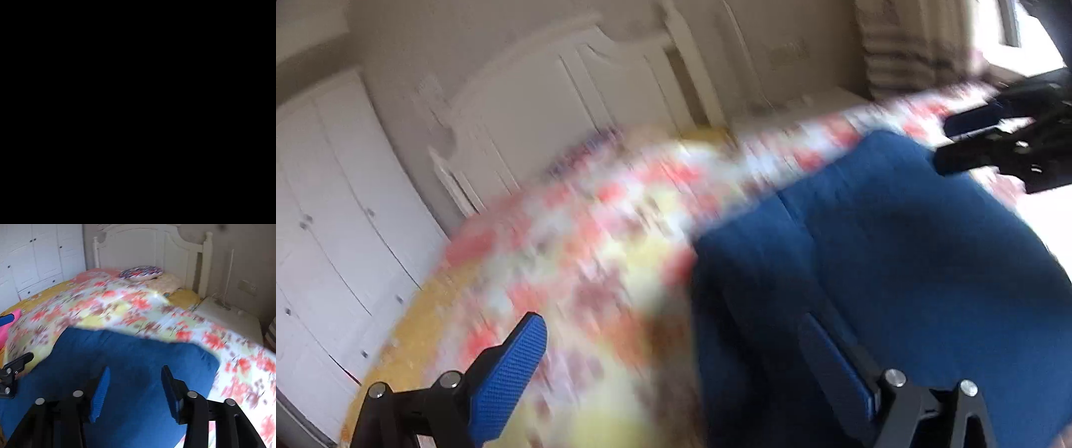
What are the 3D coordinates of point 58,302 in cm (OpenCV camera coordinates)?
(-34.6, -14.8, 49.3)

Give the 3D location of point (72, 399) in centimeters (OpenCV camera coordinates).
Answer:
(-4.0, 3.9, 6.8)

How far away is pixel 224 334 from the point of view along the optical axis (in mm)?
393

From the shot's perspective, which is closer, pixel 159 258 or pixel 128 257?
pixel 159 258

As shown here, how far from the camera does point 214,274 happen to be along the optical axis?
2.853 ft

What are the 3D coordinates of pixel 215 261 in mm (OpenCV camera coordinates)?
(617, -593, 801)

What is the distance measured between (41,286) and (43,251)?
1.880ft

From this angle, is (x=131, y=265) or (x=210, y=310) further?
(x=131, y=265)

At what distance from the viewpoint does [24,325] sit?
1.273 feet

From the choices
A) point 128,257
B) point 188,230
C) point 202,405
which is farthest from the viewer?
point 128,257

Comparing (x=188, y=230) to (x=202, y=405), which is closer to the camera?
(x=202, y=405)

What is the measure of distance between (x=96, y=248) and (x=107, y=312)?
5.338 ft

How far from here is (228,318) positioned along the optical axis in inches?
29.34

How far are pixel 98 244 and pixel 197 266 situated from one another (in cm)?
135.2

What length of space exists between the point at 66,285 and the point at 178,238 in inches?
51.83

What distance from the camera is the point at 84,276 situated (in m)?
1.342

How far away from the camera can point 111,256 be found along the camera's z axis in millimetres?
1442

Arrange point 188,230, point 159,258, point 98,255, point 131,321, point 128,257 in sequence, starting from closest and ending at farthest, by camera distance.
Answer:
1. point 131,321
2. point 188,230
3. point 159,258
4. point 128,257
5. point 98,255

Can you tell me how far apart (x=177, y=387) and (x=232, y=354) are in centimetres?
34.9

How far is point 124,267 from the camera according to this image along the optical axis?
4.649 feet

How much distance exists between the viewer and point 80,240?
1.621 metres

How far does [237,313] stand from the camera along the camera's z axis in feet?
2.608

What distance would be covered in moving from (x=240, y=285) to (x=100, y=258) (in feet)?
5.589
